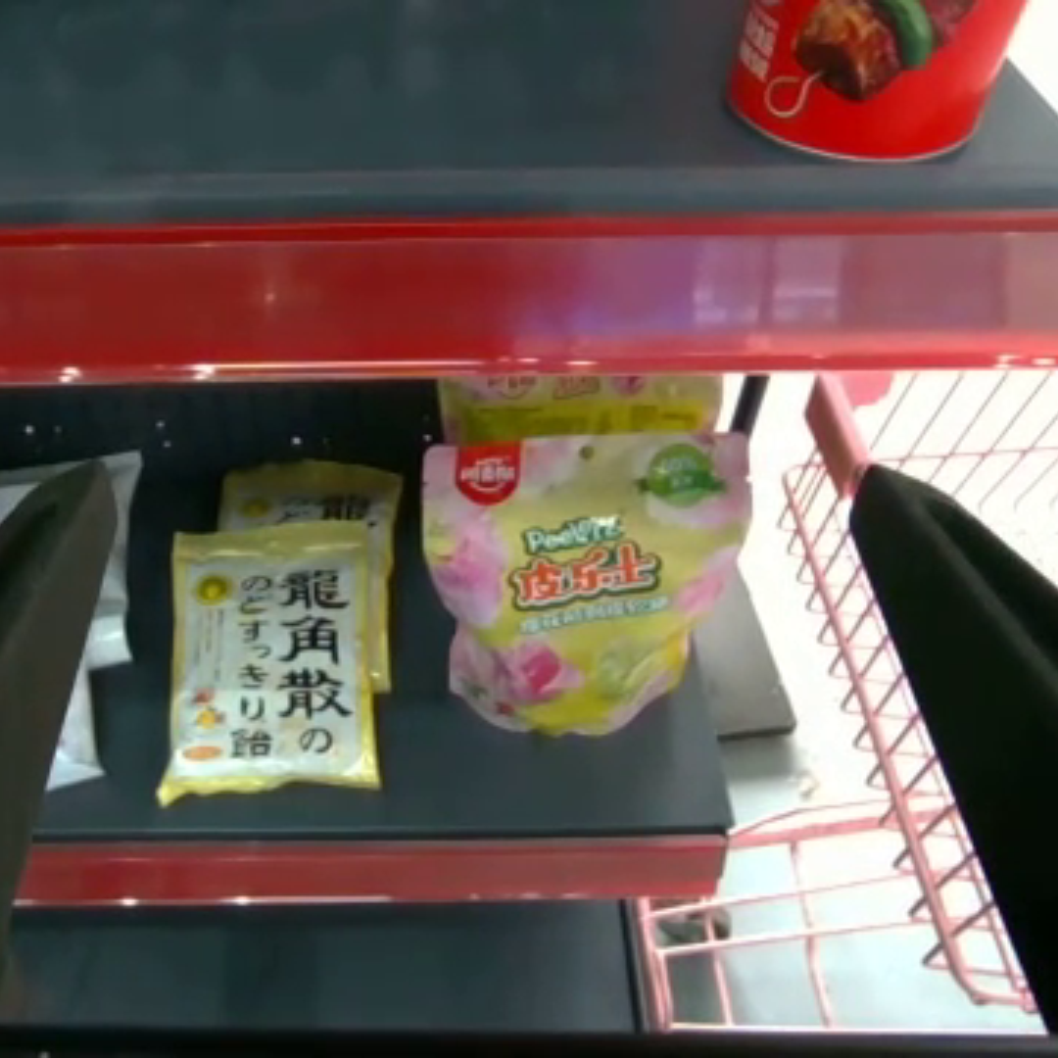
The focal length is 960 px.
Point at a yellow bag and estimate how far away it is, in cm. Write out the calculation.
Pixel: (274, 709)
Edge pixels: (175, 665), (363, 657)
Size in the image = √((363 − 175)² + (665 − 657)²) = 188 px
Real size ≈ 12.4 cm
Distance = focal length × real size / size in the image = 960 × 12.4 / 188 = 63.3 cm
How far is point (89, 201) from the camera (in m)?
0.242
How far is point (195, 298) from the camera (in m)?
0.246
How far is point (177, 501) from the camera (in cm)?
74.1
